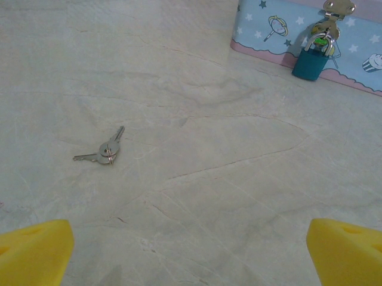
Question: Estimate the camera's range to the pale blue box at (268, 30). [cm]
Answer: Maybe 22.2 centimetres.

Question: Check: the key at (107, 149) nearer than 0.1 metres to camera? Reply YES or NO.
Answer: NO

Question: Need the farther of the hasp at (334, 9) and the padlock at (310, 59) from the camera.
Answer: My answer is the padlock.

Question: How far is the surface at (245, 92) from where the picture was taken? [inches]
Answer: It's about 8.6 inches away.

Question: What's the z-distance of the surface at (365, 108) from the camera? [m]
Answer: It's 0.212 metres away.

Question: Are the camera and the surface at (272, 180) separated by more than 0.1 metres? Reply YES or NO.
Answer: YES

